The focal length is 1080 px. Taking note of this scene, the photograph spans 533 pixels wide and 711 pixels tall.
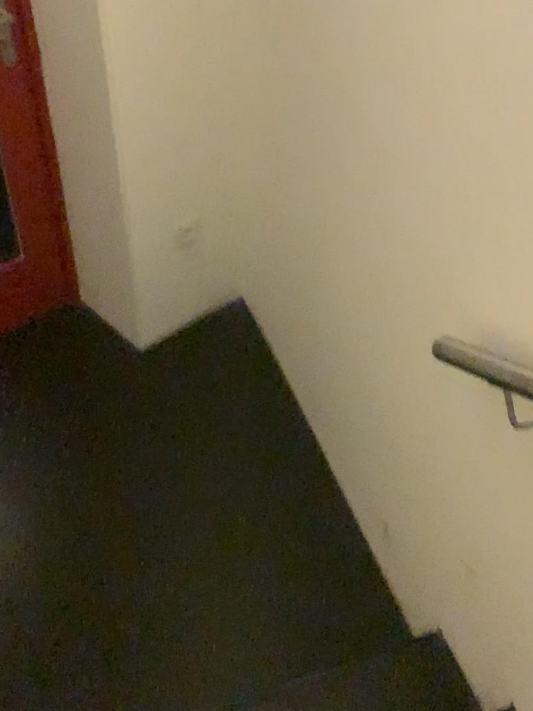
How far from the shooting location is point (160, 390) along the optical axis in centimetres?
306

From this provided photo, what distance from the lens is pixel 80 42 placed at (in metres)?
2.58

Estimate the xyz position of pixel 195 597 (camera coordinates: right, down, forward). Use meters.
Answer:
(-0.16, 0.57, 2.57)

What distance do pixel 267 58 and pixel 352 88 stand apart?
575mm

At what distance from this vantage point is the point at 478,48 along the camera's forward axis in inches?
59.6

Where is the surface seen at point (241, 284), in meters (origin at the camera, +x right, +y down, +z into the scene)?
(-0.08, -0.22, 3.32)

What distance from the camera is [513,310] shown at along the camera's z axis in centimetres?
162

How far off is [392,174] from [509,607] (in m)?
0.81

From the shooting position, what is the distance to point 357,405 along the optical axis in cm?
250

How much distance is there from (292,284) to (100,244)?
2.05 ft

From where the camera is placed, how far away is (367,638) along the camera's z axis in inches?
94.3

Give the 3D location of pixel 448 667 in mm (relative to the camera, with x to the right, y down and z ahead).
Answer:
(375, 643, 2249)

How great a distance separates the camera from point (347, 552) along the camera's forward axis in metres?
2.66

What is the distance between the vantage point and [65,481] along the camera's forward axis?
2822 millimetres

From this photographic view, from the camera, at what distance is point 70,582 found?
261 centimetres
